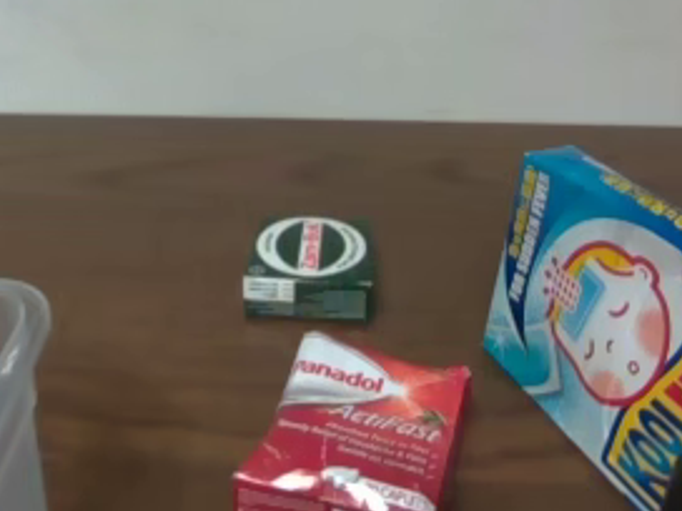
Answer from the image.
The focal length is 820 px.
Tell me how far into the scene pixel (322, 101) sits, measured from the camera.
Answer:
60.5 centimeters
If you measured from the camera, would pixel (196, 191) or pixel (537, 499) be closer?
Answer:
Pixel (537, 499)
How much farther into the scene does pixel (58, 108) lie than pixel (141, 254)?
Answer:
14.9 centimeters
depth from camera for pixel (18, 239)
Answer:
45.5 centimeters
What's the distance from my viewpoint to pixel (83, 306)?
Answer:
40.6 centimeters
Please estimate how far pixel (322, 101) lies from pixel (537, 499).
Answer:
36.3 centimeters
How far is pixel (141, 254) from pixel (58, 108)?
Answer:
21.2 centimeters
